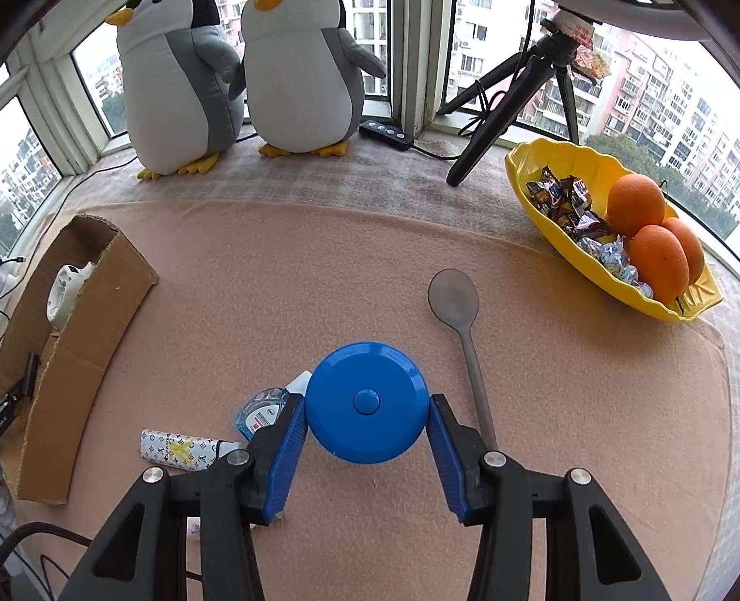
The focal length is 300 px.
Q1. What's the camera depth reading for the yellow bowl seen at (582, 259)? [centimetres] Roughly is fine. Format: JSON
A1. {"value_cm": 17}

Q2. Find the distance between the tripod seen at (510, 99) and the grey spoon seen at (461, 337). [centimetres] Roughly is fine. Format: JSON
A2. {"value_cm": 21}

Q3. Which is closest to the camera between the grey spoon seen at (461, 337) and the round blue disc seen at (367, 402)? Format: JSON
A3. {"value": "round blue disc"}

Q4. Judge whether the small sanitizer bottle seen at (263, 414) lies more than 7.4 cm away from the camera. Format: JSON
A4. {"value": true}

